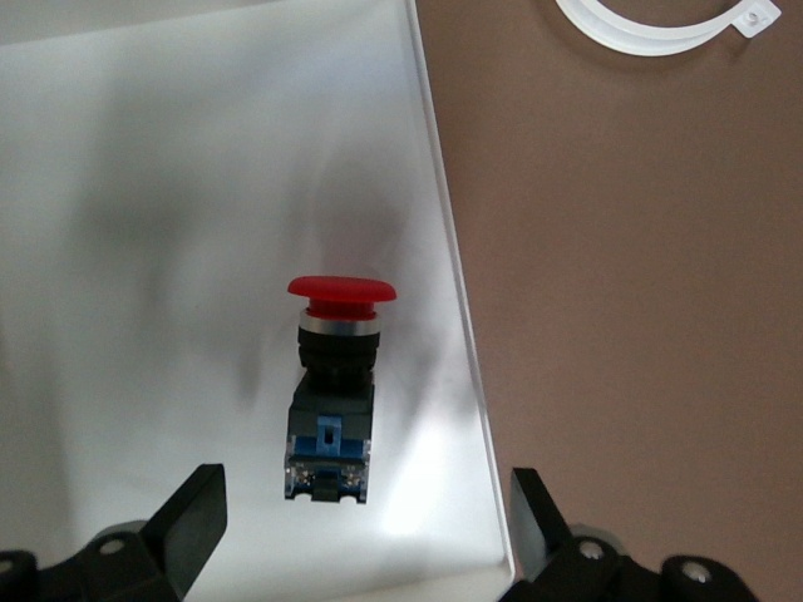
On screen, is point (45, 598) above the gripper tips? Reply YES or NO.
NO
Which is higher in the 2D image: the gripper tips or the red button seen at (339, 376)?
the red button seen at (339, 376)
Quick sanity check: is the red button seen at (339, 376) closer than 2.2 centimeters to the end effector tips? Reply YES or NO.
NO
